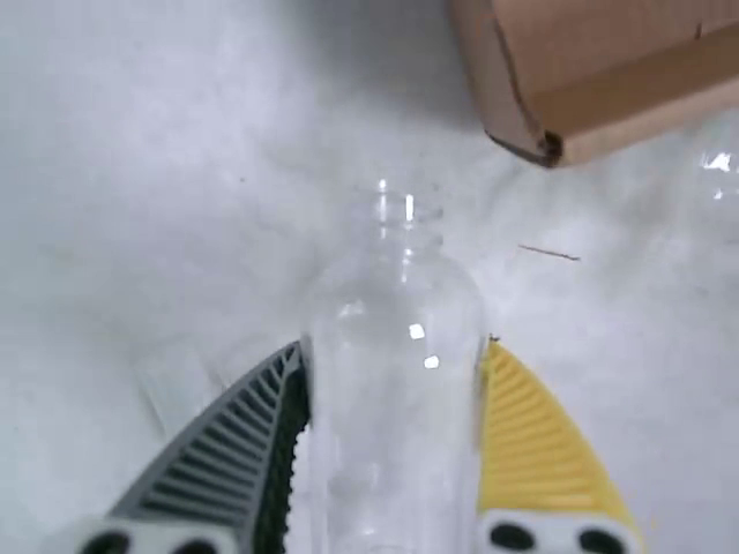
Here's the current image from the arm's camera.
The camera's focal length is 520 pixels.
Any idea how far the surface at (328, 416) is from the surface at (35, 337) (mm)? No need to be exact.
=> 101 mm.
Give me the range from the camera to the surface at (522, 354). In mm, please. No need to be exact.
=> 154 mm.
Is the surface at (517, 28) or is the surface at (35, 337) the farther one from the camera?
=> The surface at (35, 337).
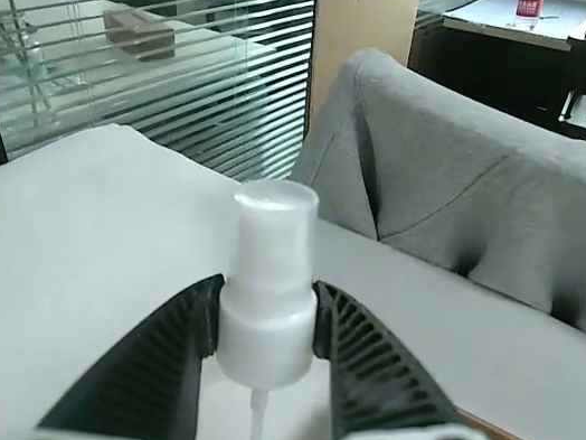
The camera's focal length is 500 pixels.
Any idea how far the surface at (294, 48) is from the surface at (96, 25) (mm)? No need to be exact.
=> 429 mm.
Give me the range from the camera to the surface at (577, 252). In mm, please. No need to be exact.
=> 385 mm.
Is the surface at (410, 312) or is the surface at (547, 97) the farther one from the camera?
=> The surface at (547, 97).
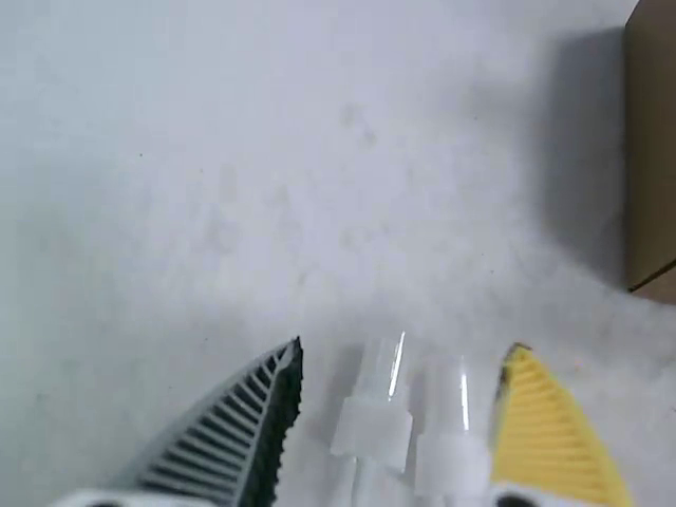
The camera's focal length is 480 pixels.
Any idea how far the surface at (254, 248) is from the surface at (510, 61) (mm)? No need to be exact.
=> 149 mm.
Give me the range from the camera to the surface at (510, 61). In mm, please. No need to be exact.
=> 225 mm.
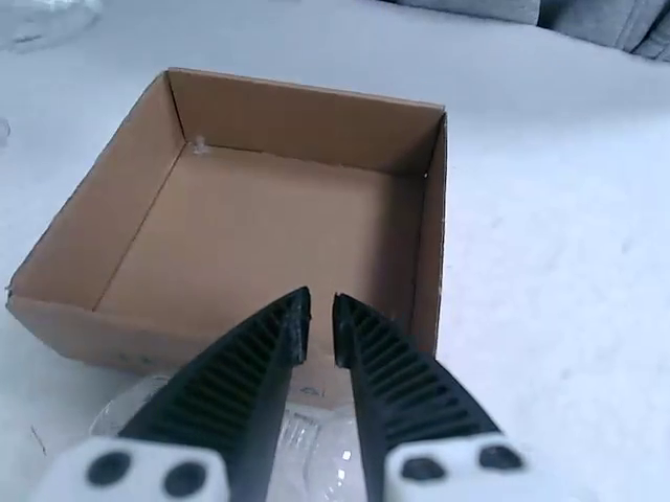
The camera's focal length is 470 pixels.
Any idea how far the surface at (503, 342) is from the surface at (311, 43) (mm)? No need to be exact.
=> 288 mm.
Give me the range from the camera to the surface at (85, 411). In mm, please. No need to be exact.
=> 210 mm.
